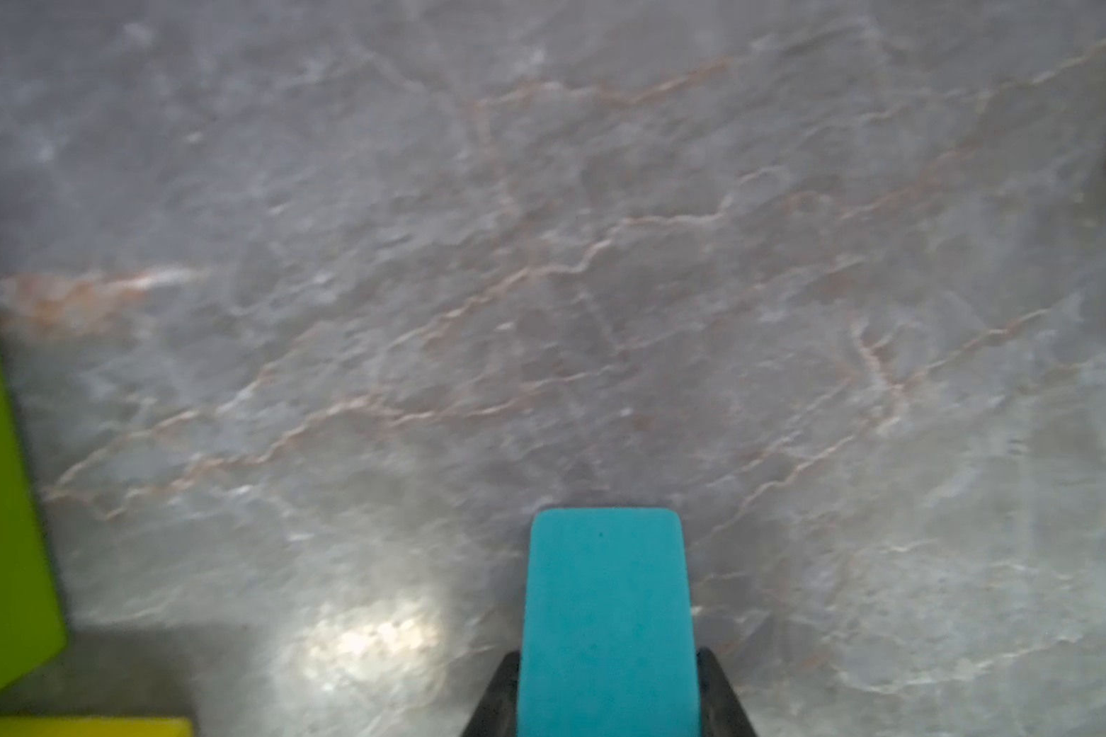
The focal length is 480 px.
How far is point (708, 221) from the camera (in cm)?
9.4
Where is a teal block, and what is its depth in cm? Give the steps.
Location: (576, 700)
Endpoints: (522, 643), (693, 642)
Size in the image = √((693 - 522)² + (643 - 642)²) = 171 px
True size ≈ 2.8 cm
Depth = focal length × true size / size in the image = 480 × 2.8 / 171 = 7.9 cm
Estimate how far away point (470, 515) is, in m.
0.10
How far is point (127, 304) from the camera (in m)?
0.09
